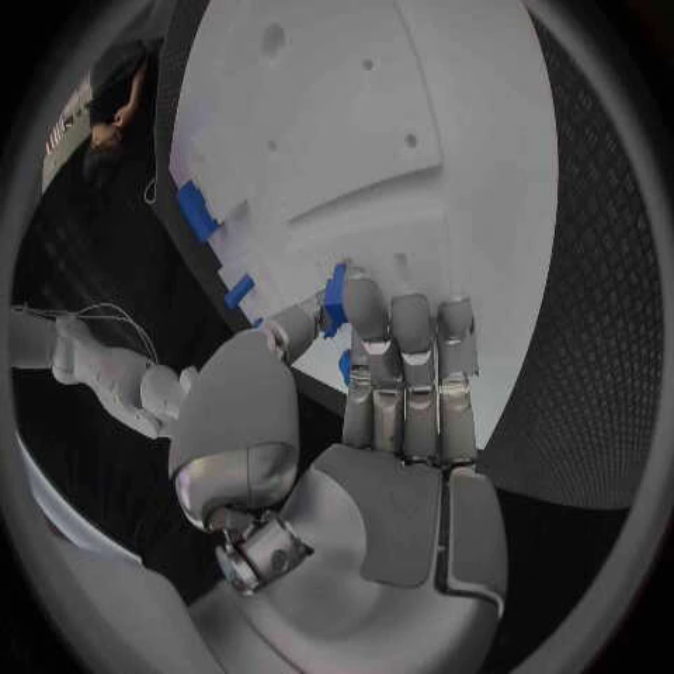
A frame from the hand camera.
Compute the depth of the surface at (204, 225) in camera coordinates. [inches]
Estimated at 6.8 inches.
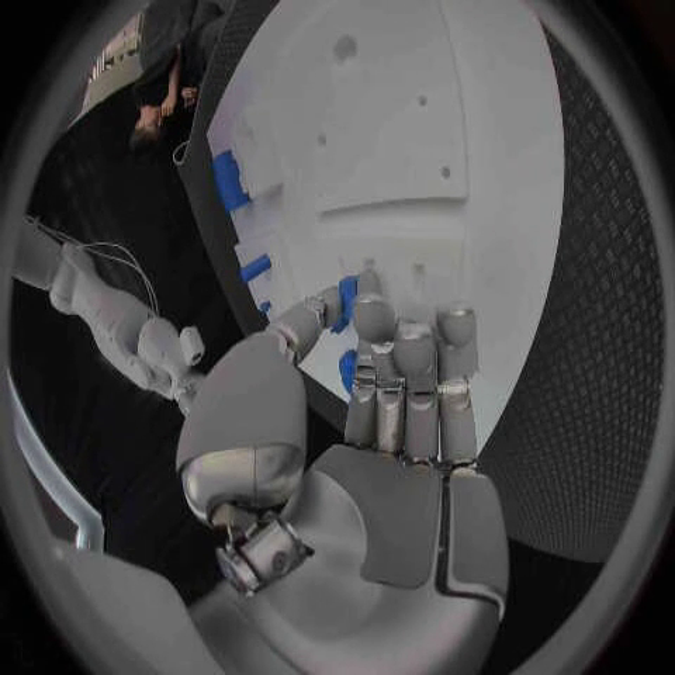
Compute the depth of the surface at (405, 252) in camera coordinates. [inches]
Estimated at 4.3 inches.
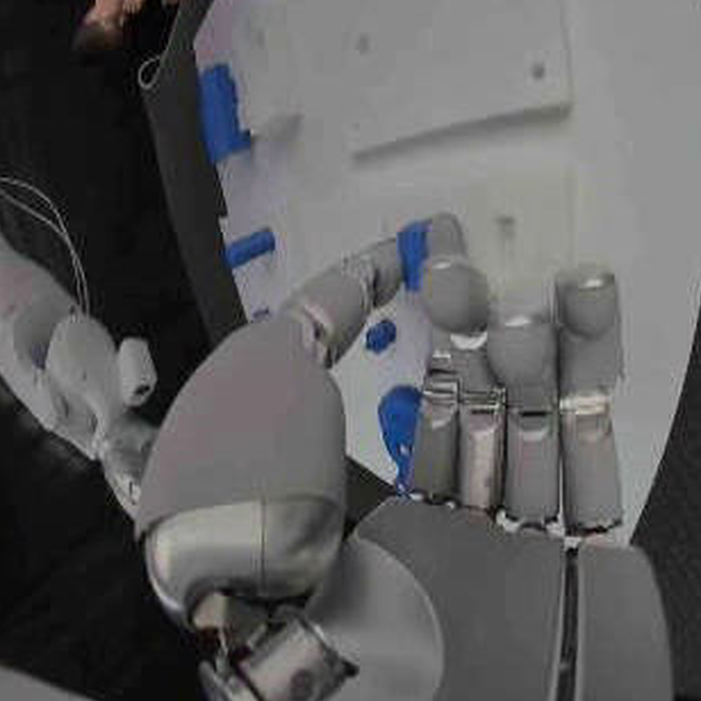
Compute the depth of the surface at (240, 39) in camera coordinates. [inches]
Estimated at 6.8 inches.
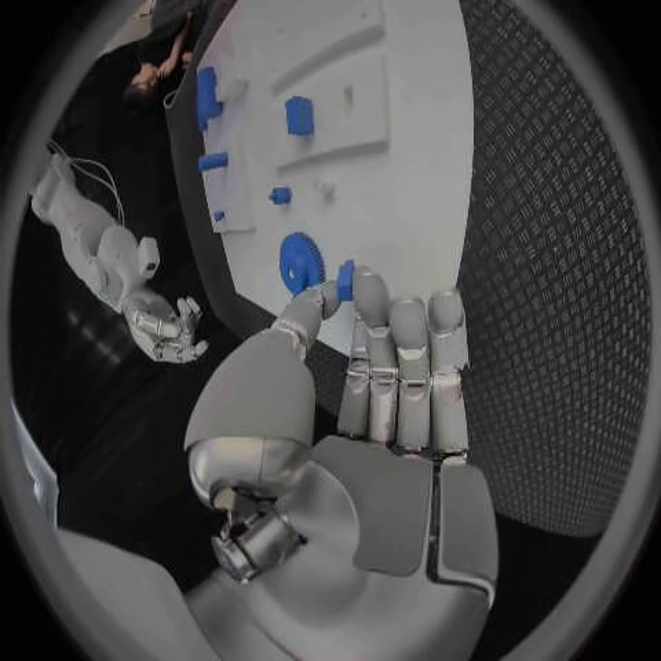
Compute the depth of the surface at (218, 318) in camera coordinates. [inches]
Estimated at 22.9 inches.
